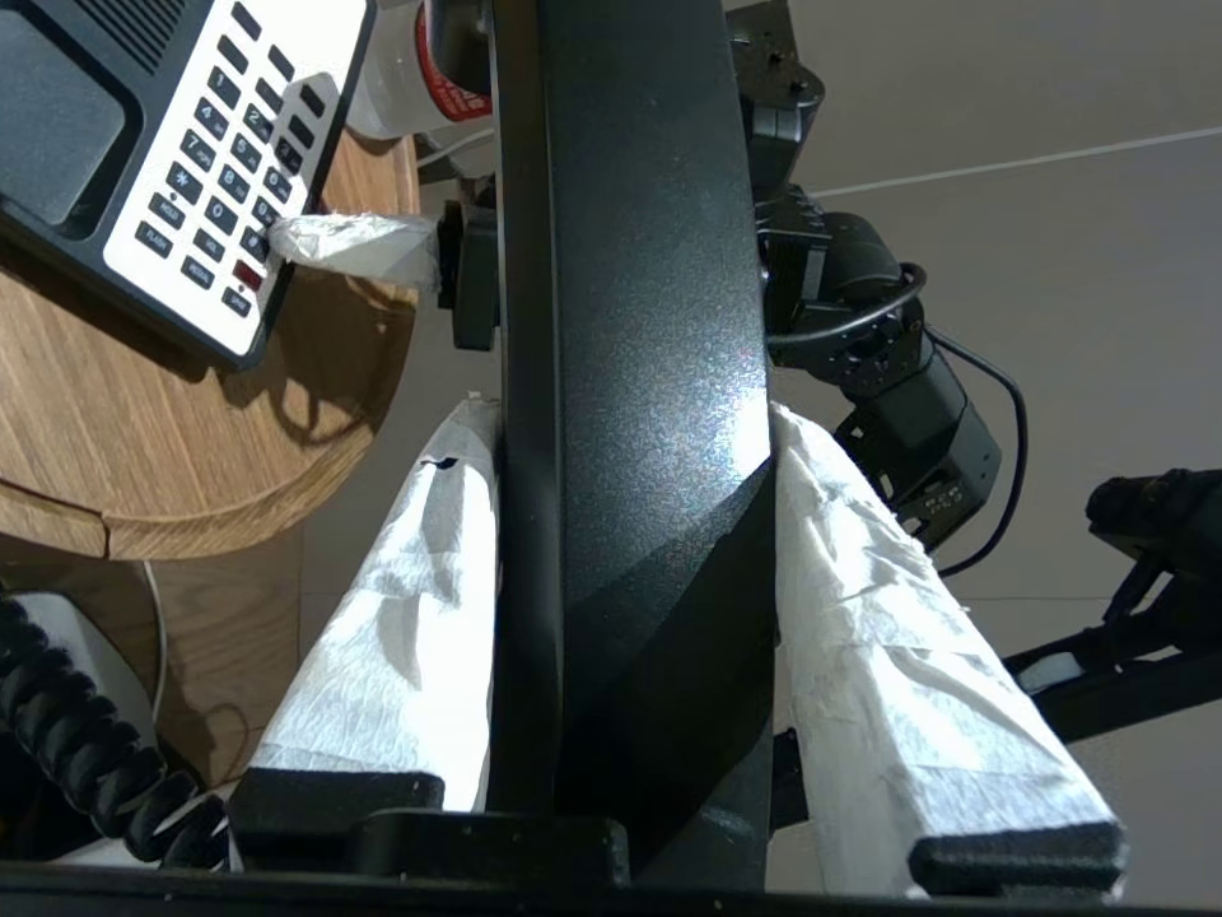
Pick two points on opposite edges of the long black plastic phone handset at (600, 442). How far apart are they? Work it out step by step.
Physical size ≈ 3.2 cm
Edge pixels: (505, 442), (769, 444)
Size in pixels = √((769 - 505)² + (444 - 442)²) = 264 px
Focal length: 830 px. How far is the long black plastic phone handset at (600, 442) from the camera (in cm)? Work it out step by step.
Depth = focal length × physical size / size in pixels = 830 × 3.2 / 264 = 10.1 cm
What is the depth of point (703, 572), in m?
0.10
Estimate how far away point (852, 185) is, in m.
1.04
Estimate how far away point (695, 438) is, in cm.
10.0
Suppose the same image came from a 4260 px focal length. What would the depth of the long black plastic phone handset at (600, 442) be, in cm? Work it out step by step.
Depth = focal length × physical size / size in pixels = 4260 × 3.2 / 264 = 51.6 cm
